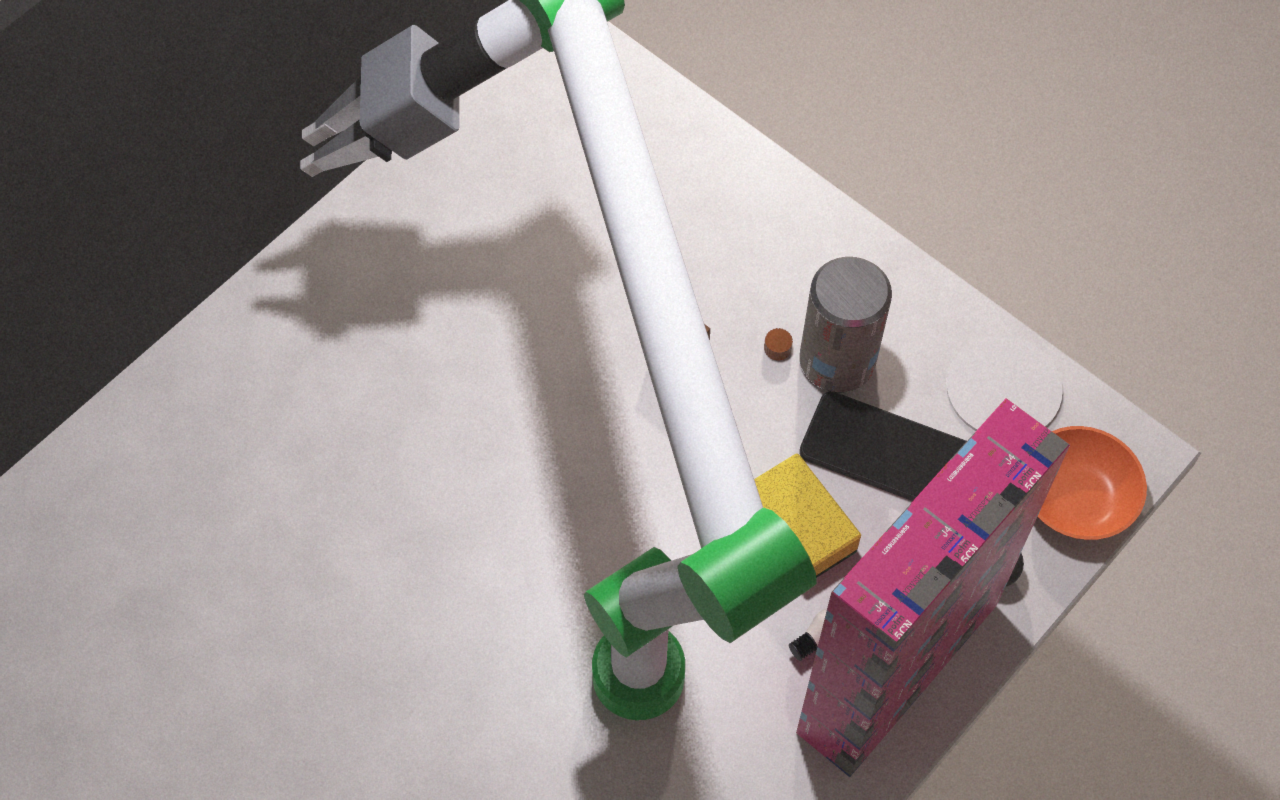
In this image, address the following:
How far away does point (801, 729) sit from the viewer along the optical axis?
1.547m

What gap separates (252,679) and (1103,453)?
2.365ft

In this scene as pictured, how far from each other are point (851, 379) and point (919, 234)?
985mm

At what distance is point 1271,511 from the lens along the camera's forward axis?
2445 mm

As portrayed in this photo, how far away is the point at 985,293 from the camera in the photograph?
258.3cm

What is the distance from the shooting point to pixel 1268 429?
249.6cm

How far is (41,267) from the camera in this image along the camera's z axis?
1.521m

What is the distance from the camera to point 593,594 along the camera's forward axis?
1.417 m

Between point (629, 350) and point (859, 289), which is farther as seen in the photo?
point (629, 350)

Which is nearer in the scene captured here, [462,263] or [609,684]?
[609,684]

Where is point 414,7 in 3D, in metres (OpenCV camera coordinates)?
(-0.193, -0.336, 1.708)

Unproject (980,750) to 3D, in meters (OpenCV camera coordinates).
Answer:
(0.394, 0.405, 2.304)

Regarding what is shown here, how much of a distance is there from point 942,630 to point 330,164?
1.944 feet

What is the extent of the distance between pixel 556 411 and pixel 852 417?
0.251 m

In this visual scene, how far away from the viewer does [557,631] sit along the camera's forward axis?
1.601m

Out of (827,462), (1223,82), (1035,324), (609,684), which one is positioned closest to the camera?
(609,684)

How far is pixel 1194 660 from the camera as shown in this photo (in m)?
2.356
